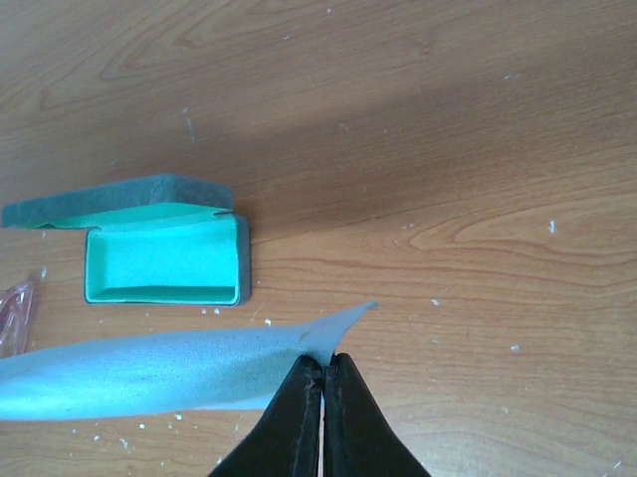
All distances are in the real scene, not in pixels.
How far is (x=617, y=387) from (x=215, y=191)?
24.6cm

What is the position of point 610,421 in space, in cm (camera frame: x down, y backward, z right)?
(9.3, -19.3, 14.6)

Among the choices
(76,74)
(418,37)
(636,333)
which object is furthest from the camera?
(76,74)

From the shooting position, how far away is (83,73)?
38.0 cm

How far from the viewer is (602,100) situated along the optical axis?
8.01 inches

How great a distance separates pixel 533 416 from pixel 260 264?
0.625 ft

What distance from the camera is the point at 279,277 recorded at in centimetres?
27.5

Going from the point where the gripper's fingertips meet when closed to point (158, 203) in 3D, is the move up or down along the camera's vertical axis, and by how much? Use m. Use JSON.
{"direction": "up", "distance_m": 0.051}

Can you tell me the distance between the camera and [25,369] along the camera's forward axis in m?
0.13

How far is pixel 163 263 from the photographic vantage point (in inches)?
12.45

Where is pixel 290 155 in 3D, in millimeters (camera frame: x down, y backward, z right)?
(-58, -278, -20)

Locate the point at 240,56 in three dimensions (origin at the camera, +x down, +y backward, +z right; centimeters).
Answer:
(-14.1, -30.3, -6.1)

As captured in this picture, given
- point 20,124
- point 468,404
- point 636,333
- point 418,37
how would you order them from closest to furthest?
1. point 636,333
2. point 468,404
3. point 418,37
4. point 20,124

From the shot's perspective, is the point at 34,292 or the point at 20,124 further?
the point at 20,124

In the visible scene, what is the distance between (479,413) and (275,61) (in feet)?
0.89

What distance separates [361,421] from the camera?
2.38 inches

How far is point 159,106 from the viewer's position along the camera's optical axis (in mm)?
334

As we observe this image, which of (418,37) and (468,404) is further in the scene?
(418,37)

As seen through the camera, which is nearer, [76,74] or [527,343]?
[527,343]

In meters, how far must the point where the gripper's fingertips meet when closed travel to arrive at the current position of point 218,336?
0.03

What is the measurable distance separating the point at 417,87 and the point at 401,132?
30mm

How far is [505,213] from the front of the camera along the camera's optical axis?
21.9cm

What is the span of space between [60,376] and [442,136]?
22.1 cm

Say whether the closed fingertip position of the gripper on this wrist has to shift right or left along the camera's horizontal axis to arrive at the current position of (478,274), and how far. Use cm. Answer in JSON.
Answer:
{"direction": "right", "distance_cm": 9.0}

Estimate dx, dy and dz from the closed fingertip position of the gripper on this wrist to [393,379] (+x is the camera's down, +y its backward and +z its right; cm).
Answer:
(5.5, -14.2, 4.5)

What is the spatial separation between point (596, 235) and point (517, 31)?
0.12 meters

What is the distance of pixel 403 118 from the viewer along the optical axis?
0.25 metres
